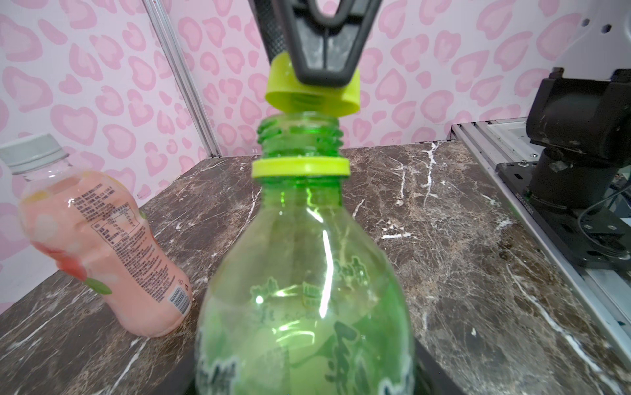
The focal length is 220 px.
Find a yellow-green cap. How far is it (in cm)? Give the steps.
Position in the image: (281, 83)
Edge pixels: (268, 78), (359, 95)
Apparent span = √((359 − 268)² + (95 − 78)²) = 93 px
Real span ≈ 2.9 cm
Distance from the camera = focal length × real span ÷ apparent span = 220 × 2.9 ÷ 93 = 6.9 cm
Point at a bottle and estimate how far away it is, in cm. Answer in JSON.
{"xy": [82, 218], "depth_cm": 16.9}
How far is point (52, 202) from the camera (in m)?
0.16
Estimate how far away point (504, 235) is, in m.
0.27
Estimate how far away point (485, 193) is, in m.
0.34
